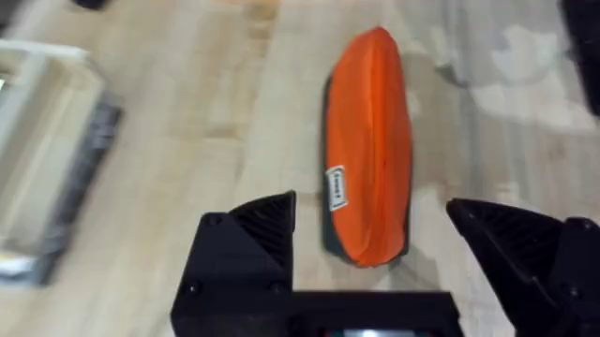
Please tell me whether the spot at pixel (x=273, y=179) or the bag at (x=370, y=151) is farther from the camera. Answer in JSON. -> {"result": "spot at pixel (x=273, y=179)"}
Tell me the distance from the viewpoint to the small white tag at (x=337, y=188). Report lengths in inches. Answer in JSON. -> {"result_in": 11.3}
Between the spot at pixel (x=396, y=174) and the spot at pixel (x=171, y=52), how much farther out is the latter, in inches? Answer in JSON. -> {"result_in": 5.0}
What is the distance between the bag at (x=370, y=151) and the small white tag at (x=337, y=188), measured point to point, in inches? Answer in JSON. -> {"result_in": 1.9}
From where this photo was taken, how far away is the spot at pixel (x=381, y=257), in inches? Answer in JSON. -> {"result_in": 10.9}
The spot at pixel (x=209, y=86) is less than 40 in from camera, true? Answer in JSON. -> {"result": true}
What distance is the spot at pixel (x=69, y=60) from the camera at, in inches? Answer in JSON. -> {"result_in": 12.2}
